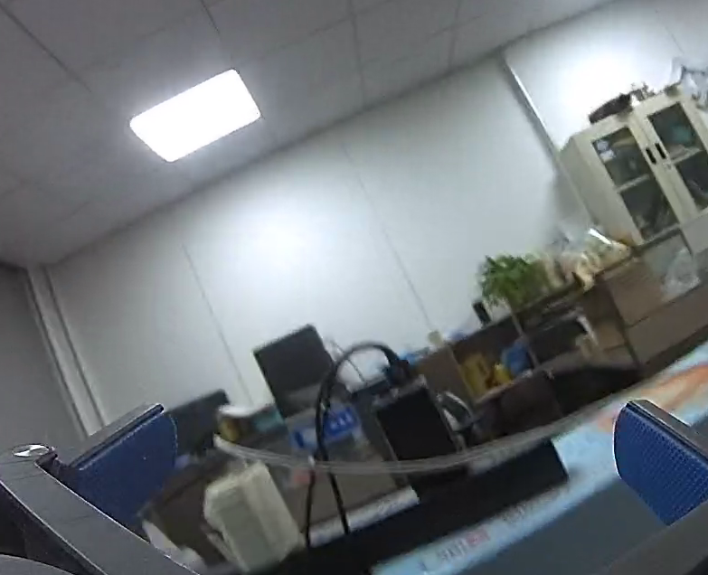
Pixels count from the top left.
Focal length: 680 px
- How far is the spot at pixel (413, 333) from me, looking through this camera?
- It's roughly 398.4 centimetres from the lens.
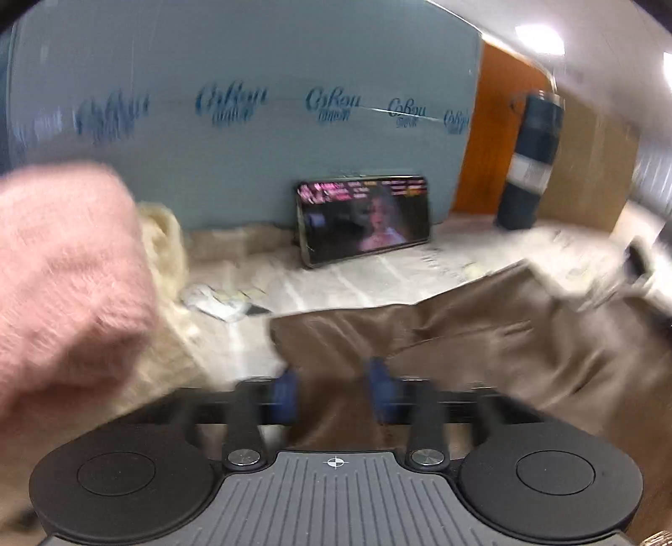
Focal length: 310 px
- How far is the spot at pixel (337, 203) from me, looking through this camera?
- It's roughly 27.7 centimetres from the lens.
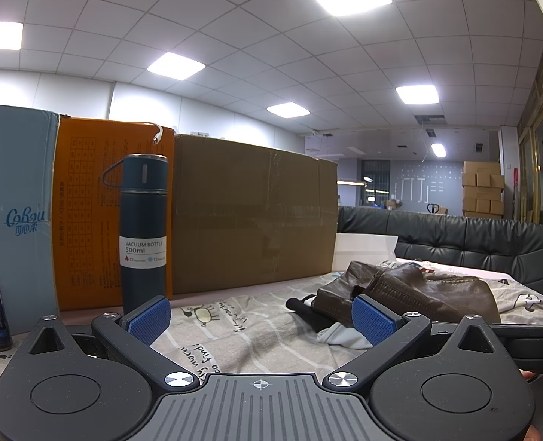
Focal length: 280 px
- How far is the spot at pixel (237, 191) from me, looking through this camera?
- It's roughly 48.8 centimetres from the lens.
